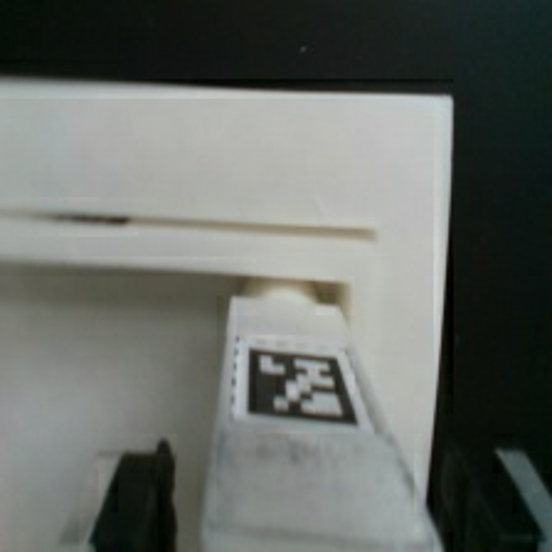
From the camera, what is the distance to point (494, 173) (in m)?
0.139

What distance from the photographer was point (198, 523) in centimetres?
14.6

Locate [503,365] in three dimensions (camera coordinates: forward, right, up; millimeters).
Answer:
(148, 85, -20)

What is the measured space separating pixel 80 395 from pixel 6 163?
0.054 m

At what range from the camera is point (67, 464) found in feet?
0.461

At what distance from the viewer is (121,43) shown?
12.7 cm

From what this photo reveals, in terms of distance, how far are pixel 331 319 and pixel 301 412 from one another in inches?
1.31

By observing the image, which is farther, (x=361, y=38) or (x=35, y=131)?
(x=361, y=38)

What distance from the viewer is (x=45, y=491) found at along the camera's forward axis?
5.56 inches

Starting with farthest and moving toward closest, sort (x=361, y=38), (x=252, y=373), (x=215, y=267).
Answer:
(x=361, y=38) > (x=215, y=267) > (x=252, y=373)

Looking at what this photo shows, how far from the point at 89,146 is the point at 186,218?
2.7 cm

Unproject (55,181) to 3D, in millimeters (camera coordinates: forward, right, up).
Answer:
(104, -60, 14)

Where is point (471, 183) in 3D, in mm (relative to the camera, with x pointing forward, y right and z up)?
(139, 68, 18)

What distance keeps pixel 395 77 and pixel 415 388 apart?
59 millimetres

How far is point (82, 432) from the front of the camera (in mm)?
139

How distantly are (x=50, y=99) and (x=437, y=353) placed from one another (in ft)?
0.373

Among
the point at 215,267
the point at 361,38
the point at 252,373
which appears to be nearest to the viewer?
the point at 252,373

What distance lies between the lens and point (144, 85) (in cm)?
12.9

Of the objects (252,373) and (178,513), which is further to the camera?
(178,513)

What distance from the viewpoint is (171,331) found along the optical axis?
137mm

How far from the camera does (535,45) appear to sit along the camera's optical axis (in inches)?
5.28

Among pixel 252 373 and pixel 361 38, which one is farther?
pixel 361 38

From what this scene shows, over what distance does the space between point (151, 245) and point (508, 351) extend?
0.425ft
